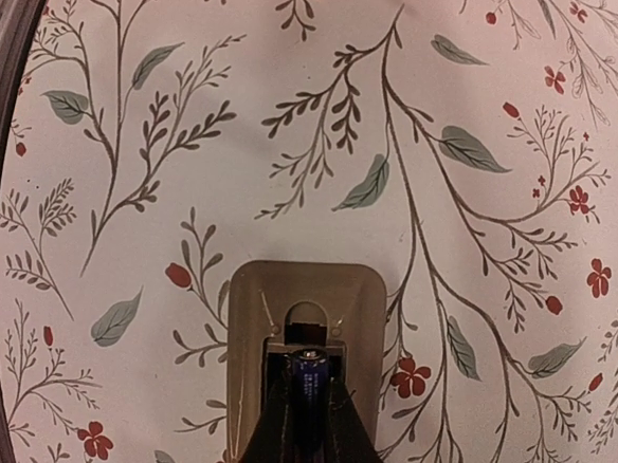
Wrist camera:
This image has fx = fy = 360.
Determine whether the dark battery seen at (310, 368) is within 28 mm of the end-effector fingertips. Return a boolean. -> True
